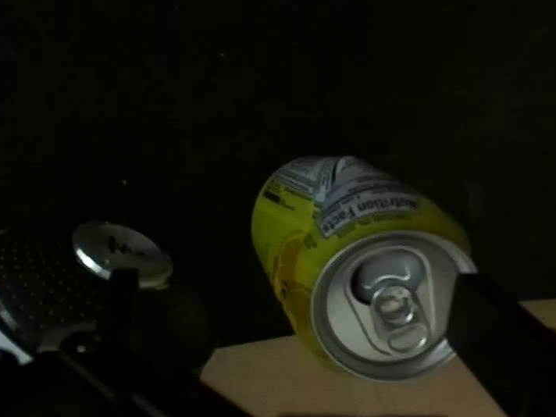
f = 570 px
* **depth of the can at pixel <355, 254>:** 19 cm
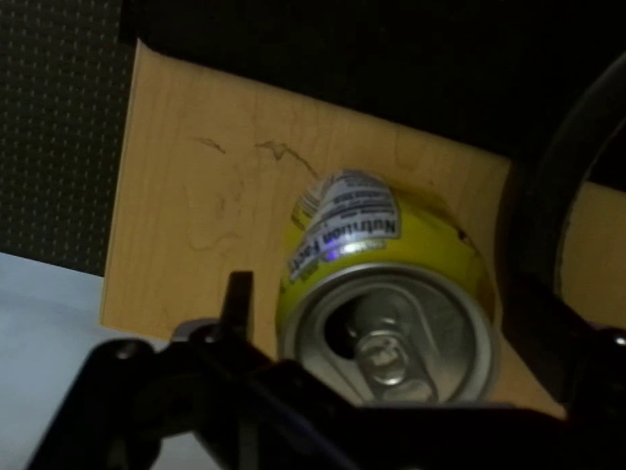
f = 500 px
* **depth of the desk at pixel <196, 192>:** 23 cm
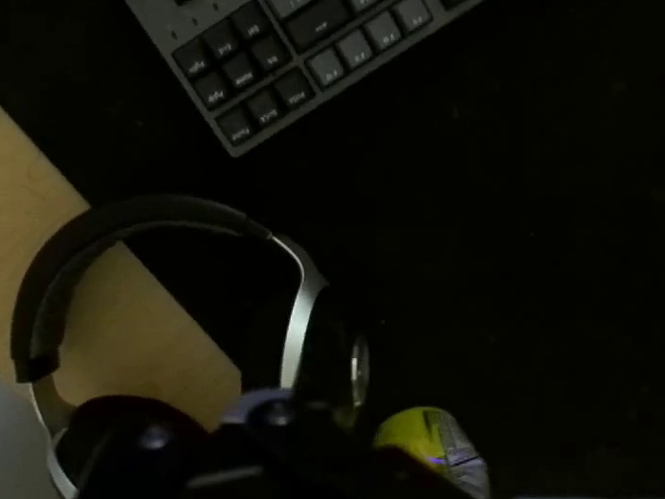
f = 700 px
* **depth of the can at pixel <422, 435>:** 47 cm
